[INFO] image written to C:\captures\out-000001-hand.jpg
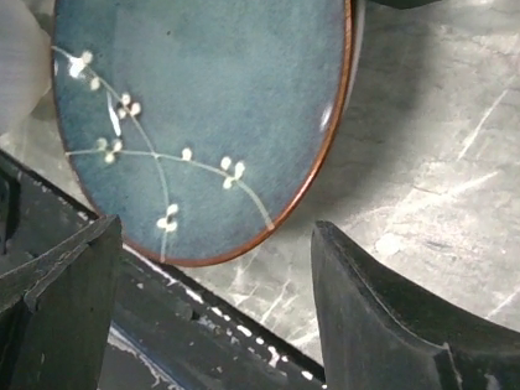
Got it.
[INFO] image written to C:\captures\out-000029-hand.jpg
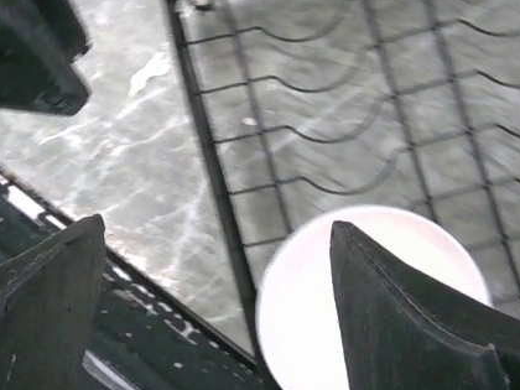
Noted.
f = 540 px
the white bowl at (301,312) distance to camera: 0.283 m
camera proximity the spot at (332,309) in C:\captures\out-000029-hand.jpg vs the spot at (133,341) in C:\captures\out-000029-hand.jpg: the spot at (332,309) in C:\captures\out-000029-hand.jpg
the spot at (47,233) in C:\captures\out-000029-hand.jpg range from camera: 0.397 m
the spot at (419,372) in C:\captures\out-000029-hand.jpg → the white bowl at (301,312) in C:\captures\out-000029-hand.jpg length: 0.208 m
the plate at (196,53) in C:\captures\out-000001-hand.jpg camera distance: 0.272 m
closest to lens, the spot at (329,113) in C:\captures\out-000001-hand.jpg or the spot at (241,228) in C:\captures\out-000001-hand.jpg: the spot at (329,113) in C:\captures\out-000001-hand.jpg
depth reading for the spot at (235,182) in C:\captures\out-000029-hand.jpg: 0.370 m
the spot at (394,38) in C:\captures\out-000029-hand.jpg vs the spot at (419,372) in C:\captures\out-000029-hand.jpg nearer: the spot at (419,372) in C:\captures\out-000029-hand.jpg
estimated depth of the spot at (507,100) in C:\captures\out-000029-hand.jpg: 0.345 m
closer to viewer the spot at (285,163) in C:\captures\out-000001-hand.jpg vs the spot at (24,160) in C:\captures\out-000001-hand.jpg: the spot at (285,163) in C:\captures\out-000001-hand.jpg
